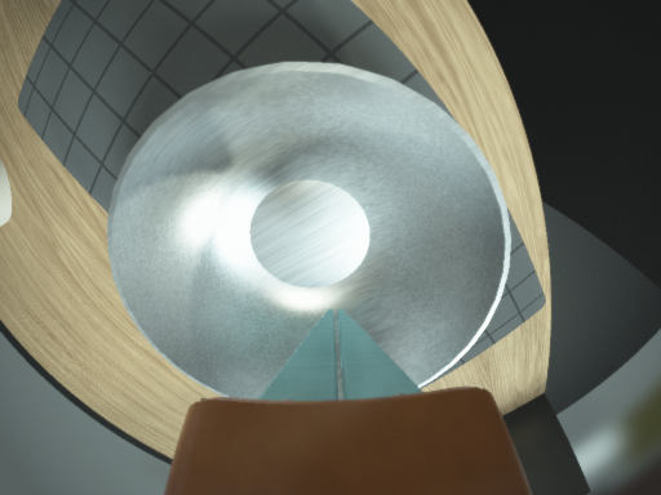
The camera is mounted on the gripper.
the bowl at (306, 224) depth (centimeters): 17.2
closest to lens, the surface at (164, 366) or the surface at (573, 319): surface at (164, 366)
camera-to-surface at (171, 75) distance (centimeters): 12.5
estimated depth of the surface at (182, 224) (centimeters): 14.4
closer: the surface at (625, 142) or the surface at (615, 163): surface at (625, 142)
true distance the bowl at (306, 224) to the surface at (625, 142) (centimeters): 56.1
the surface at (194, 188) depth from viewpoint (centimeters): 13.6
